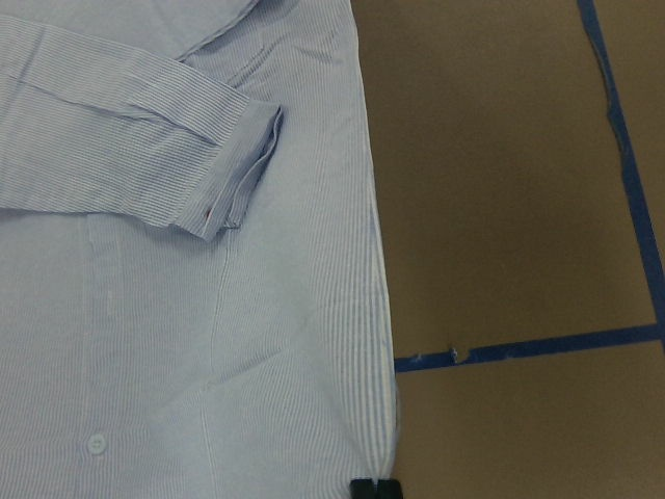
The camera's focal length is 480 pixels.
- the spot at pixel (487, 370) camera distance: 0.318 m
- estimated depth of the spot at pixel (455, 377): 0.322 m
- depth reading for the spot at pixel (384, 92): 0.359 m
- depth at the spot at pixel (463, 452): 0.317 m
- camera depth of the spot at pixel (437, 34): 0.353 m
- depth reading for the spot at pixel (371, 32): 0.367 m
